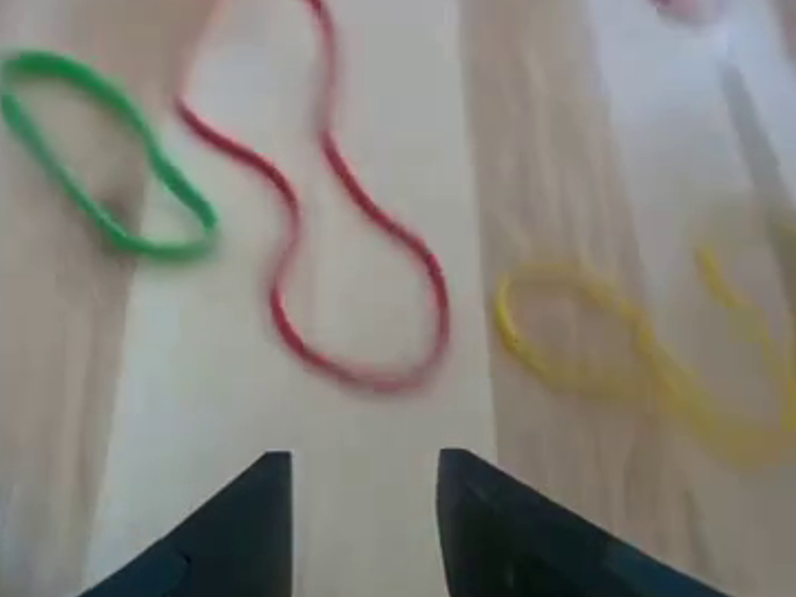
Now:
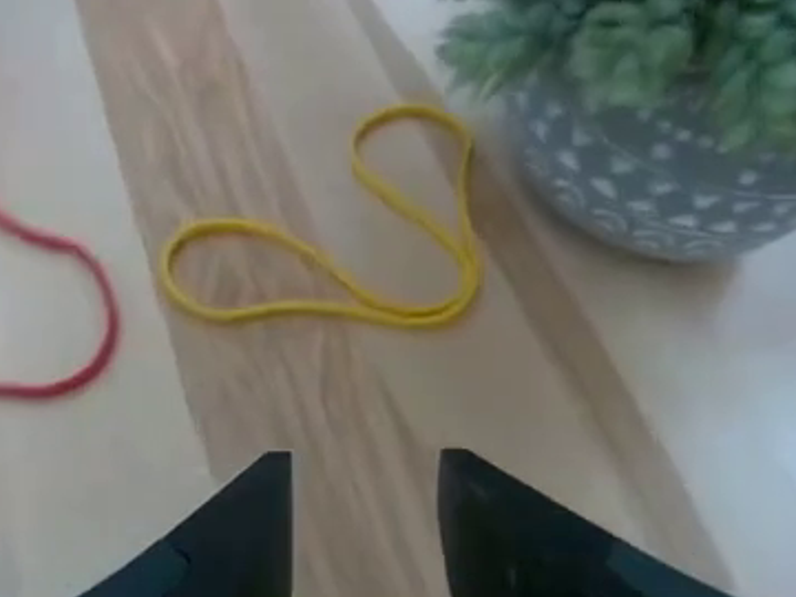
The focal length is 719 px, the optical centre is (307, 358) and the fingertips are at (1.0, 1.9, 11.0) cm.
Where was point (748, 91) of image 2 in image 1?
out of view
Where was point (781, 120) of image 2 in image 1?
out of view
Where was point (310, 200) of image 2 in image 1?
[648, 269]
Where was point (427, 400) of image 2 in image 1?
[727, 521]
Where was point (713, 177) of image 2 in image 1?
out of view
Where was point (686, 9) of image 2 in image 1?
out of view
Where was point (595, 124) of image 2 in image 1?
out of view
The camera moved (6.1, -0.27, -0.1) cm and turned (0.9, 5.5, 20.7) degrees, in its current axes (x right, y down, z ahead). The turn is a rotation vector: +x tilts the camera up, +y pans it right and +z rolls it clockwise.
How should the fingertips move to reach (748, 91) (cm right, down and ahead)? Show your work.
In image 1: out of view, so can't triangulate
Depth by eye ≈ 12.5 cm
Right of the camera = (x - centre x) * depth / focal length = (748 - 307) * 12.5 / 719 = 7.7 cm
Down from the camera = (y - centre y) * depth / focal length = (91 - 358) * 12.5 / 719 = -4.6 cm
From the fingertips = (right, down, depth) - fingertips = (7.7, -4.6, 12.5) - (1.0, 1.9, 11.0) = (6.7, -6.5, 1.5) cm
Would closing now pinch that exact spot? no
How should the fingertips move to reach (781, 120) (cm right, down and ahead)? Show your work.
In image 1: out of view, so can't triangulate
Depth by eye ≈ 12.3 cm
Right of the camera = (x - centre x) * depth / focal length = (781 - 307) * 12.3 / 719 = 8.1 cm
Down from the camera = (y - centre y) * depth / focal length = (120 - 358) * 12.3 / 719 = -4.1 cm
From the fingertips = (right, down, depth) - fingertips = (8.1, -4.1, 12.3) - (1.0, 1.9, 11.0) = (7.1, -6.0, 1.3) cm
Would closing now pinch that exact spot? no
